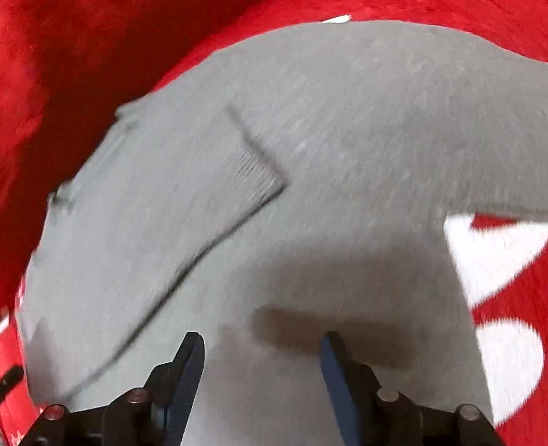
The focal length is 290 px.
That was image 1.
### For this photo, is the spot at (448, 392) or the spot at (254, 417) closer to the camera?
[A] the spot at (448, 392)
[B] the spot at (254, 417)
[A]

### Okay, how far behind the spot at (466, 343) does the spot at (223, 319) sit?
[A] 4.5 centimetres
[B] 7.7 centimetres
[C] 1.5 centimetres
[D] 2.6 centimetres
[A]

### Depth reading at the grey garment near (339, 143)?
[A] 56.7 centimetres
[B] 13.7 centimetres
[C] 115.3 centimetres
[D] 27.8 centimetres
[B]

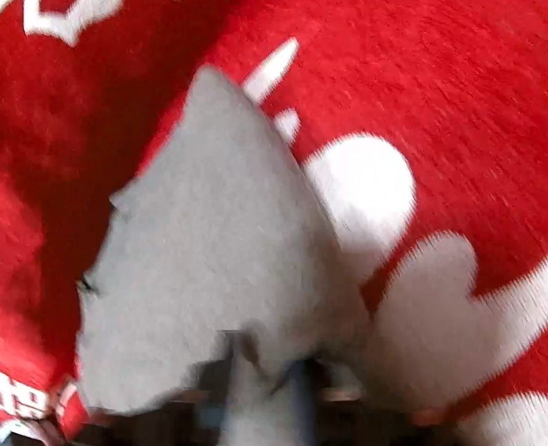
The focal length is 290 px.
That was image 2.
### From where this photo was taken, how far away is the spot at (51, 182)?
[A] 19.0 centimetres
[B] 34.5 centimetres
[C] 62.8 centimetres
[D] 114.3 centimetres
[A]

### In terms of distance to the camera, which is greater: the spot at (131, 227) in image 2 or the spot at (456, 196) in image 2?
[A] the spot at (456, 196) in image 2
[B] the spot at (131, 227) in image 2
[B]

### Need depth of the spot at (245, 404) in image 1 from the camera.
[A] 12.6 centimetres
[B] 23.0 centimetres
[A]

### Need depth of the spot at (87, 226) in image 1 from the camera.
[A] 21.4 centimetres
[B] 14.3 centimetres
[A]

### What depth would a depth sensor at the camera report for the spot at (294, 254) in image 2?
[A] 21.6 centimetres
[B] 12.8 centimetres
[B]

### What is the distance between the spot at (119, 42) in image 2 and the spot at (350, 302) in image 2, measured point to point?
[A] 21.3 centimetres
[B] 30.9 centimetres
[A]

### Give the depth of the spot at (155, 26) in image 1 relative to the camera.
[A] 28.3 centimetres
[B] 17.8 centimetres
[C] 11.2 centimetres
[B]

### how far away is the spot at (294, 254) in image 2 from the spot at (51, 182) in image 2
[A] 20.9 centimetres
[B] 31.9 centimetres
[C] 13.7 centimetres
[A]

